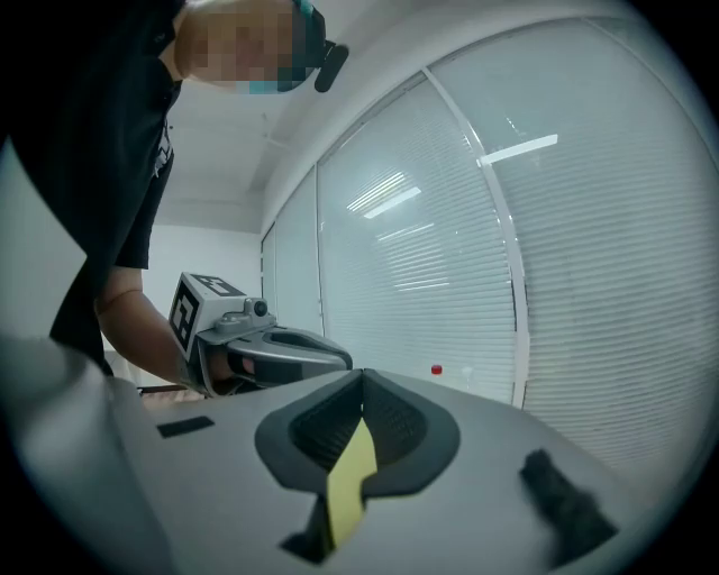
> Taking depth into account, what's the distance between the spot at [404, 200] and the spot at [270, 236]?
Roughly 2075 mm in a straight line.
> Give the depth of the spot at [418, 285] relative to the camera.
It's 664 mm away.
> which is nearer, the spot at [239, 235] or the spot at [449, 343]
The spot at [449, 343] is the nearer one.
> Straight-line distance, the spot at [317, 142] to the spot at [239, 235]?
Looks like 2179 mm.
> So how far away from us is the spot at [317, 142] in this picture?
The spot at [317, 142] sits about 1259 mm away.
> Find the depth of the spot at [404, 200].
I'd estimate 696 mm.
